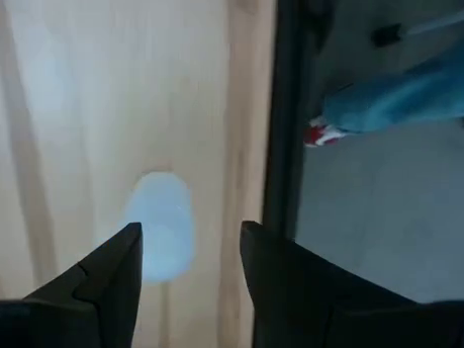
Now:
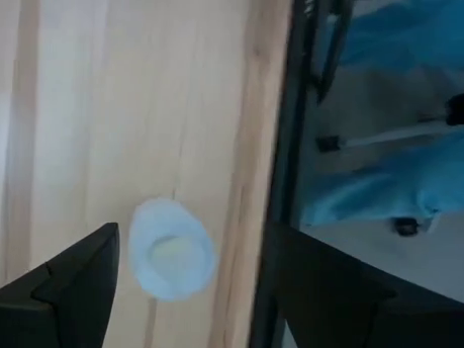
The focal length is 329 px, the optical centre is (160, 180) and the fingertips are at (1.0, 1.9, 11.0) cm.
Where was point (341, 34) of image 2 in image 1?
out of view
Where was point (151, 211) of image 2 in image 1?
[149, 188]
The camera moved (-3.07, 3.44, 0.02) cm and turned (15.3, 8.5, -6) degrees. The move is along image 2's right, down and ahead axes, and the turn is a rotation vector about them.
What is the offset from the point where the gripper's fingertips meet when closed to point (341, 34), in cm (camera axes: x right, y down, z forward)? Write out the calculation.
Match in image 1: out of view, so can't triangulate
Depth by eye ≈ 15.7 cm
Right of the camera = (x − centre x) × depth ÷ focal length = (341 − 160) × 15.7 ÷ 329 = 8.6 cm
Down from the camera = (y − centre y) × depth ÷ focal length = (34 − 180) × 15.7 ÷ 329 = -7.0 cm
From the fingertips = (right, down, depth) − fingertips = (8.6, -7.0, 15.7) − (1.0, 1.9, 11.0) = (7.6, -8.9, 4.7) cm
Would the fingertips close on that exact spot? no
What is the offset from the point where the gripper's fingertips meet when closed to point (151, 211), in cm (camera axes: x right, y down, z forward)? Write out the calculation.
Match in image 1: (149, 188)
Lens distortion: small
Corrected for the turn = (149, 188) rotated by (-15.3, -8.5, 6) degrees = (92, 276)
Parallax in y = 276 − 211 = 65 px
Pixels from centre = 276 − 180 = 96 px
Depth = (focal length × move down − pixels from centre × move ahead) ÷ parallax = (329 × 3.44 − 96 × 0.02) ÷ 65 = (1131.76 − 1.92) ÷ 65 = 1129.84 ÷ 65 = 17.4 cm
Right of the camera = (x − centre x) × depth ÷ focal length = (151 − 160) × 17.4 ÷ 329 = -0.5 cm
Down from the camera = (y − centre y) × depth ÷ focal length = (211 − 180) × 17.4 ÷ 329 = 1.6 cm
From the fingertips = (right, down, depth) − fingertips = (-0.5, 1.6, 17.4) − (1.0, 1.9, 11.0) = (-1.5, -0.3, 6.4) cm
Would the fingertips close on that exact spot? no
